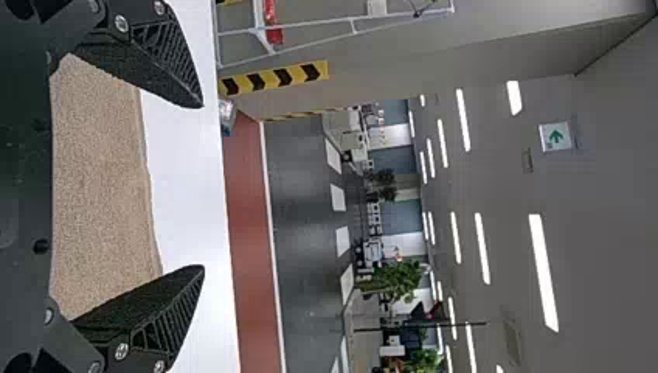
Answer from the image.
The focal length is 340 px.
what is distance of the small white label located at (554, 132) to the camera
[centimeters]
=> about 279.0cm
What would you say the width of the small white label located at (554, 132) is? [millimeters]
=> about 229mm
